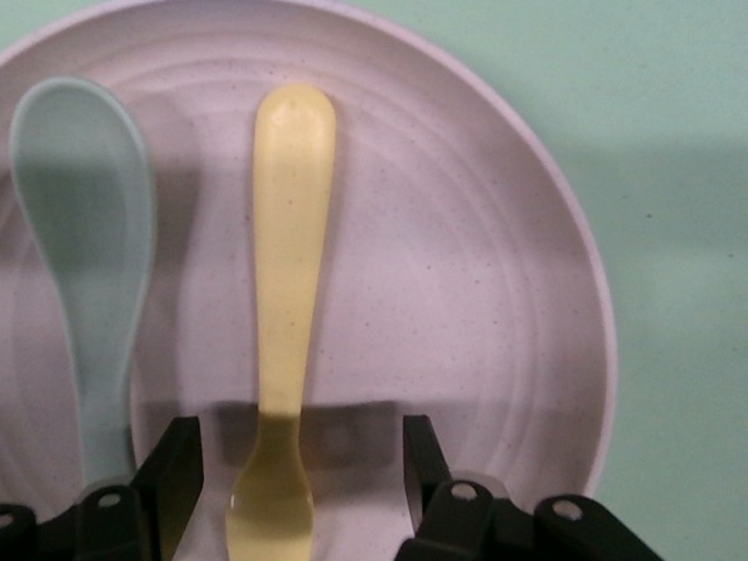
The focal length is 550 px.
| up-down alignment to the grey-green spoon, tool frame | 7.8cm up. |
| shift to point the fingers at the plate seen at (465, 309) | 4.8cm right, 3.9cm up. |
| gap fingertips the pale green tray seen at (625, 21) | 15.1cm. |
